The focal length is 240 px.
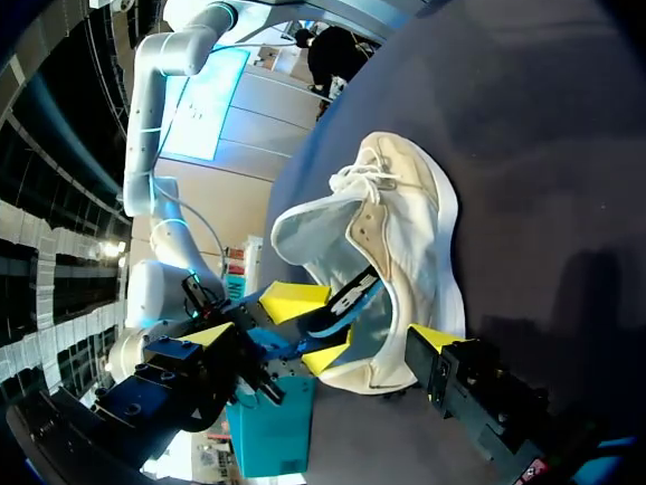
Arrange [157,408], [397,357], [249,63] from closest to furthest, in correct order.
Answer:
[157,408]
[397,357]
[249,63]

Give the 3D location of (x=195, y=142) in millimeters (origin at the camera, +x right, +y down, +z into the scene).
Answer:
(-1085, -844, 1663)

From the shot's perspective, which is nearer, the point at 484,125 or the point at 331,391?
the point at 484,125

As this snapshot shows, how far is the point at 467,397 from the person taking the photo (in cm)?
4.7

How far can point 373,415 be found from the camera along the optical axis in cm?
24.0

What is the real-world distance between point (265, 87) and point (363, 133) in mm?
2652

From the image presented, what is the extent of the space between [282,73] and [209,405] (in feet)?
11.385

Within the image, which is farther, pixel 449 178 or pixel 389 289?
pixel 449 178

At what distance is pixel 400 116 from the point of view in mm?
307

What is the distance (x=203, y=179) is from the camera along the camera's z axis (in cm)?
199.7

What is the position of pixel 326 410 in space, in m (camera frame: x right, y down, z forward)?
(0.007, 0.292, 0.335)

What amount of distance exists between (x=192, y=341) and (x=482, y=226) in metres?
0.224

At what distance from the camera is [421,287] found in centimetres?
16.2

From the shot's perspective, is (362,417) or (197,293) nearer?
(197,293)

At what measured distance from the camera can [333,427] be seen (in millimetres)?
304

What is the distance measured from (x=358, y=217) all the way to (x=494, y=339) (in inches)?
6.01

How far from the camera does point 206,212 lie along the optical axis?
2035 mm

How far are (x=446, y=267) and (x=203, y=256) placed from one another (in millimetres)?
2262

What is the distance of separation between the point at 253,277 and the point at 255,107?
1.884 m

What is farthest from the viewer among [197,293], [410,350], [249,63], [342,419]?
[249,63]

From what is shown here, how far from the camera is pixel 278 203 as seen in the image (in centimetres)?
88.1

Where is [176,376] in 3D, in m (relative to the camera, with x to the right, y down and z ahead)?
(-0.045, 0.041, 0.053)

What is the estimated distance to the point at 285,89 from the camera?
8.058 ft
